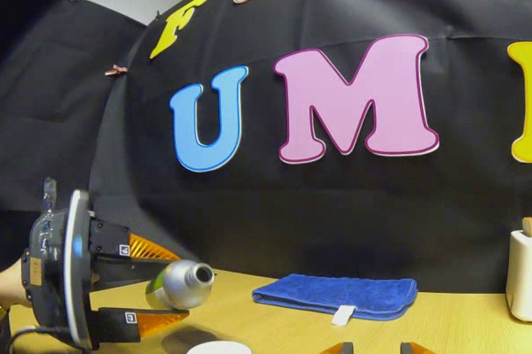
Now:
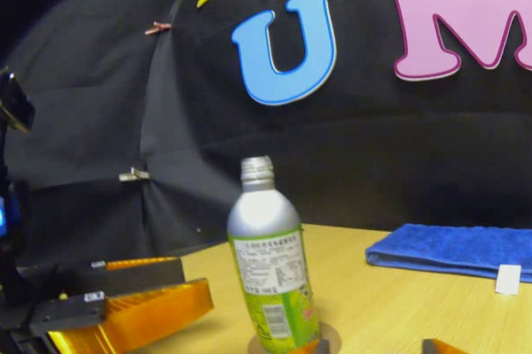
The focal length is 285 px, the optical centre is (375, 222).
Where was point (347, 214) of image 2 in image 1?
[246, 263]
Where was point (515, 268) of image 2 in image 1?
[350, 308]
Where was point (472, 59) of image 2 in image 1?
[333, 146]
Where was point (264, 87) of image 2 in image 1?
[189, 154]
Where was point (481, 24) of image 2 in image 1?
[343, 113]
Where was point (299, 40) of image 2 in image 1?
[216, 117]
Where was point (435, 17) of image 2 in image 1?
[311, 108]
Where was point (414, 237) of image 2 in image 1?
[291, 284]
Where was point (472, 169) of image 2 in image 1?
[333, 232]
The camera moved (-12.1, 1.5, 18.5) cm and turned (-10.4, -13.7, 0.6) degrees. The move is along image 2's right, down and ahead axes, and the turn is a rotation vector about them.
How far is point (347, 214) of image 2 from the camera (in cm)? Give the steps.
Match in image 1: (246, 263)
Lens distortion: too large to triangulate
Depth by eye: about 71.7 cm
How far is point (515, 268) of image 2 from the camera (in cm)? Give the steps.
Match in image 1: (350, 308)
Lens distortion: too large to triangulate
Depth by eye: about 39.0 cm
